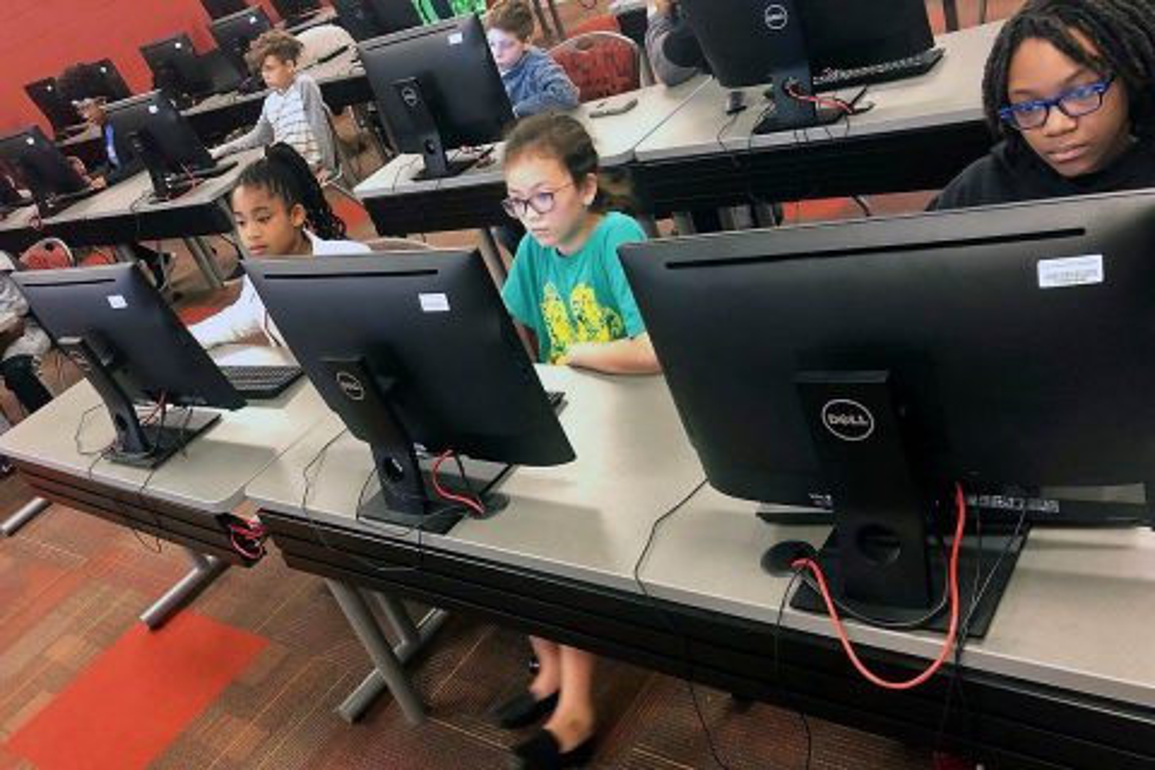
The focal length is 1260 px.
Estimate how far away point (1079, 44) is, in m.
1.721
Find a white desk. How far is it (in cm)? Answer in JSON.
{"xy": [826, 155], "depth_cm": 274.1}
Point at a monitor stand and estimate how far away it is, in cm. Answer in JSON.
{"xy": [889, 513], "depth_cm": 145.9}
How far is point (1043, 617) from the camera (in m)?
1.437
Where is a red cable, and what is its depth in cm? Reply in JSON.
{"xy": [949, 631], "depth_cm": 145.3}
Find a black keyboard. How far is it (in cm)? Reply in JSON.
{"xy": [877, 70], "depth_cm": 284.9}
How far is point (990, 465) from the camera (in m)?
1.408
